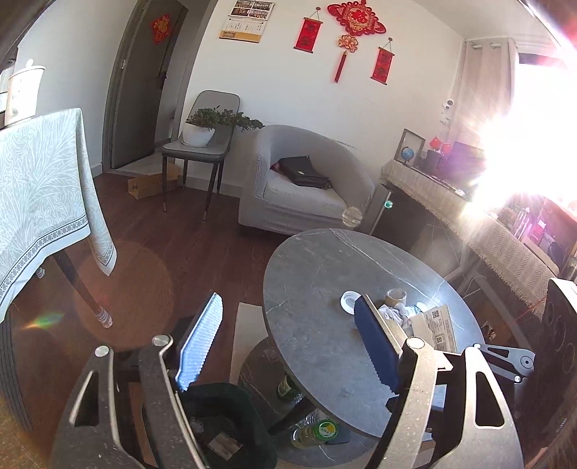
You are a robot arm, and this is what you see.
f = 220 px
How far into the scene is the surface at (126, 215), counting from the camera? 1.143 m.
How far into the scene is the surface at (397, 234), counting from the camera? 1.678 m.
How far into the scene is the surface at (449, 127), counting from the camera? 1.389 m.
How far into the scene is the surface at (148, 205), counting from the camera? 1.319 m.
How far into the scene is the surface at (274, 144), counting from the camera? 1.327 m.
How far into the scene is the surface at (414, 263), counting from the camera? 0.495 m.
